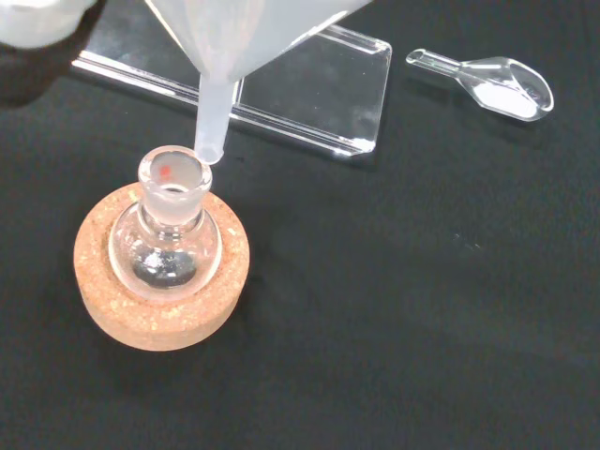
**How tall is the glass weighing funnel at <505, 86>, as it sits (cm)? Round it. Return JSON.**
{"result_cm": 2}

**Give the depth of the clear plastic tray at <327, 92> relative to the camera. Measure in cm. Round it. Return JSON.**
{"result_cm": 37}

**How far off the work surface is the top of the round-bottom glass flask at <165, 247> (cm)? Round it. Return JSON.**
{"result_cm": 9}

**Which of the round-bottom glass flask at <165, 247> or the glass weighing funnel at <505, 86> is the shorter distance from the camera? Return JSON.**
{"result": "round-bottom glass flask"}

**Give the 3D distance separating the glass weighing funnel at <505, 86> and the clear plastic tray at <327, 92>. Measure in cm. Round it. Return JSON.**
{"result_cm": 13}

